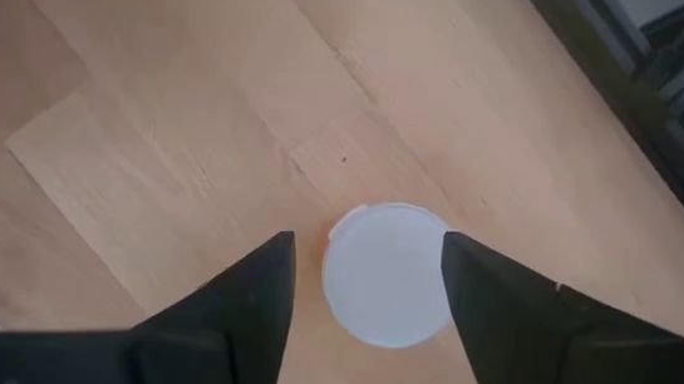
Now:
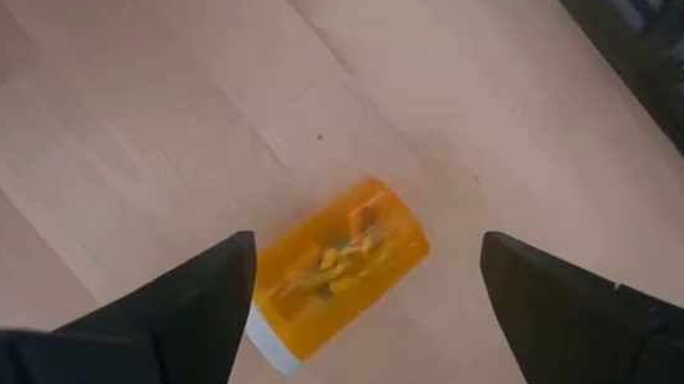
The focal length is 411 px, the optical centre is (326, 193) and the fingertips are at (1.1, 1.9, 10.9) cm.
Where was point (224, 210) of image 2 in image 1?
[255, 221]
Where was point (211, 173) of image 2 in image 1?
[244, 188]
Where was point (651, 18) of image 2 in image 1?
[641, 62]
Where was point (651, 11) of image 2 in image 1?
[640, 55]
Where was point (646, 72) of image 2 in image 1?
[636, 109]
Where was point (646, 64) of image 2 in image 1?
[637, 104]
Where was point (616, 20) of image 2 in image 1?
[610, 63]
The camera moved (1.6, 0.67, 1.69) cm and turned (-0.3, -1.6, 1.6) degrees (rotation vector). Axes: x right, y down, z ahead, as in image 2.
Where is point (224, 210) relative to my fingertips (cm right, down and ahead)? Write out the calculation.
Match in image 1: (255, 221)
Lens distortion: small
Without the rotation = (255, 221) rotated by (0.3, 1.6, -1.6) degrees = (268, 221)
Disparity in x = 268 - 224 = 44 px
Pixels from centre = 268 - 326 = -58 px
Depth = (focal length * move right - pixels from centre * move ahead) / disparity = (411 * 1.6 - (-58) * 1.69) / 44 = (657.6 - (-98.02)) / 44 = 755.62 / 44 = 17.2 cm
Right of the camera = (x - centre x) * depth / focal length = (224 - 326) * 17.2 / 411 = -4.3 cm
Down from the camera = (y - centre y) * depth / focal length = (210 - 193) * 17.2 / 411 = 0.7 cm
Offset = (right, down, depth) - fingertips = (-4.3, 0.7, 17.2) - (1.1, 1.9, 10.9) = (-5.4, -1.2, 6.3) cm
Is that point where the fingertips would close? no
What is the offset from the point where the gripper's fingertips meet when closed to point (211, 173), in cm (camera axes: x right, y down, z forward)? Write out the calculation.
Match in image 1: (244, 188)
Lens distortion: small
Without the rotation = (244, 188) rotated by (0.3, 1.6, -1.6) degrees = (256, 188)
Disparity in x = 256 - 211 = 45 px
Pixels from centre = 256 - 326 = -70 px
Depth = (focal length * move right - pixels from centre * move ahead) / disparity = (411 * 1.6 - (-70) * 1.69) / 45 = (657.6 - (-118.3)) / 45 = 775.9 / 45 = 17.2 cm
Right of the camera = (x - centre x) * depth / focal length = (211 - 326) * 17.2 / 411 = -4.8 cm
Down from the camera = (y - centre y) * depth / focal length = (173 - 193) * 17.2 / 411 = -0.8 cm
Offset = (right, down, depth) - fingertips = (-4.8, -0.8, 17.2) - (1.1, 1.9, 10.9) = (-5.9, -2.7, 6.3) cm
Is that point where the fingertips would close? no
